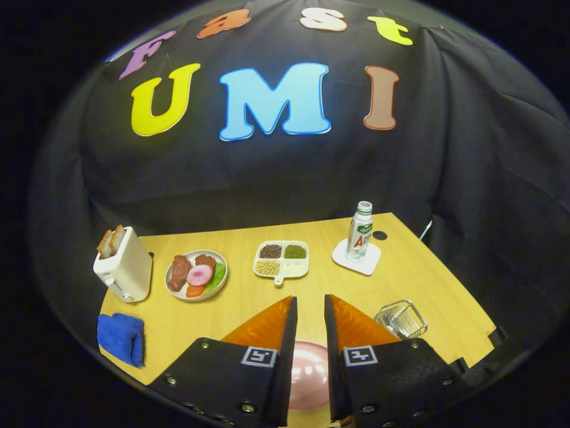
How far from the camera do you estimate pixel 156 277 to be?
481 mm

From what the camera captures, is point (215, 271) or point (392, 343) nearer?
point (392, 343)

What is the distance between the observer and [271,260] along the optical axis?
53.5cm

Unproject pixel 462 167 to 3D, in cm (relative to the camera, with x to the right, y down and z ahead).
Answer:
(71.3, -23.7, 52.5)

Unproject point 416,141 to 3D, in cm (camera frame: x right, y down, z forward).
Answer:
(52.5, -35.4, 61.6)

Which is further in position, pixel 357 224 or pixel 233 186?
pixel 233 186

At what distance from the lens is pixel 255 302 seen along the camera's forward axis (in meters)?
0.417

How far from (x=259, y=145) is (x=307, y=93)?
0.262 meters

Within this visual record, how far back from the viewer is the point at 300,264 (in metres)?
0.524

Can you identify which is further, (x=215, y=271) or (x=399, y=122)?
(x=399, y=122)

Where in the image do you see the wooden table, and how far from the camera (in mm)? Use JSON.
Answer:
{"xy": [179, 324], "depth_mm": 341}

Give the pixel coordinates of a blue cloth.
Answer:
(121, 337)

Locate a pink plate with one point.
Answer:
[308,374]

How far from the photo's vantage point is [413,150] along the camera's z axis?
2.098 ft

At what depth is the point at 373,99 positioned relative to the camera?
1.763 ft

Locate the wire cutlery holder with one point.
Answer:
(402,318)

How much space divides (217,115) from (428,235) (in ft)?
3.667

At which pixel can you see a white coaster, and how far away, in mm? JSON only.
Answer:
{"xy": [369, 261], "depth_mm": 524}

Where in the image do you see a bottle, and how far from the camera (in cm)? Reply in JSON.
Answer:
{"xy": [360, 232], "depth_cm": 49.3}

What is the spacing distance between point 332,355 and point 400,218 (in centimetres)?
91.1

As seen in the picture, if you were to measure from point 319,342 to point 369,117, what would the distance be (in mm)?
790

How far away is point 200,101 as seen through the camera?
49.8 cm

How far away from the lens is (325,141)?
61.9 centimetres
